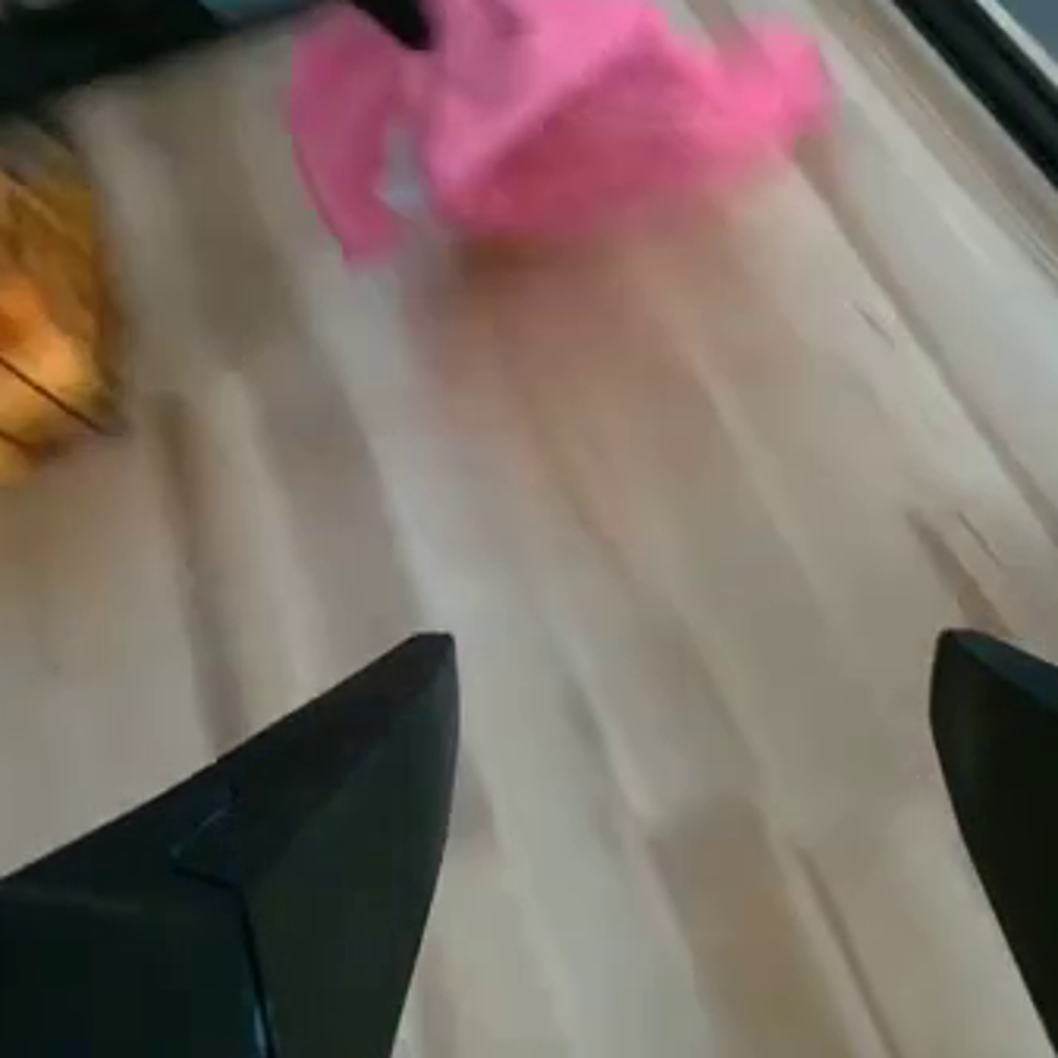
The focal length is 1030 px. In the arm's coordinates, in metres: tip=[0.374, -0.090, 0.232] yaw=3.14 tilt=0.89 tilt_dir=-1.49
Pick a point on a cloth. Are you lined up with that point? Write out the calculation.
Cloth: at (604, 124)
Going straight down, the gripper lands at: (720, 947)
Gap right in the image ~ -0.030 m
Gap up in the image ~ 0.290 m
Image right, in the arm's axes = (cos(yaw), sin(yaw)) = (cos(3.14), sin(3.14)) = (-1.000, 0.002)
Image up, in the arm's axes = (-sin(yaw), cos(yaw)) = (-0.002, -1.000)
Move = gap right * image right + gap up * image up = -0.030 * (-1.000, 0.002) + 0.290 * (-0.002, -1.000) = (0.029, -0.290) m
Target = tip + move = (0.374, -0.090) + (0.029, -0.290) = (0.403, -0.380) m
Distance to move = sqrt(0.029**2 + (-0.290)**2) = 0.291 m
Lined up (within 0.02 m)? 0.291 >= 0.02, so no
